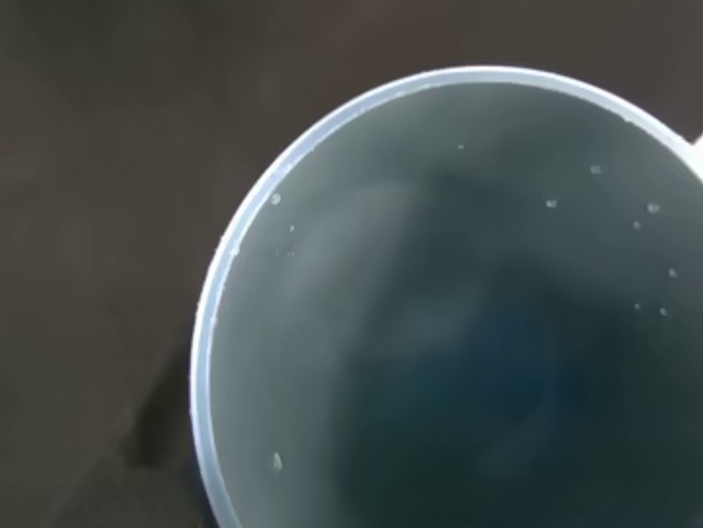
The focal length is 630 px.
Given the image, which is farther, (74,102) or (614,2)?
(614,2)

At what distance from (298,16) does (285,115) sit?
3.7 cm

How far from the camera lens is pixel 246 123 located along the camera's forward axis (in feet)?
0.823

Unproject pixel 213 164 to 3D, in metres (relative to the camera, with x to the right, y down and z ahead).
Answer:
(-0.052, -0.038, 0.251)

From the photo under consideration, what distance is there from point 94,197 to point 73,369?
7.1 centimetres

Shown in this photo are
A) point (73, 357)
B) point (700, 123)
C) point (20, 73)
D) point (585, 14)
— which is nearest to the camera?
point (20, 73)

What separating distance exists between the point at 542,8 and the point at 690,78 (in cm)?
17.8

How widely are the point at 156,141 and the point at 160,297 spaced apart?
64 millimetres

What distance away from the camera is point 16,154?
211 mm

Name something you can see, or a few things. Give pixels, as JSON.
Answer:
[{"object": "smaller teal-green cup", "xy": [489, 365]}]

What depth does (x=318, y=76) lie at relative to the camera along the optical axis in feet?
0.852

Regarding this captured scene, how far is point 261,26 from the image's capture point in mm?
238

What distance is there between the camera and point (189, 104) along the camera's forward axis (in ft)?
0.772

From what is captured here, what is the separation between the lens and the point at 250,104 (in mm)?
248

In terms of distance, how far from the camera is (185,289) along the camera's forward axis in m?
0.268

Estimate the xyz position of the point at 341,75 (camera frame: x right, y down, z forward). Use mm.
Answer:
(-3, -77, 265)

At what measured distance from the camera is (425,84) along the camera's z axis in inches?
3.15
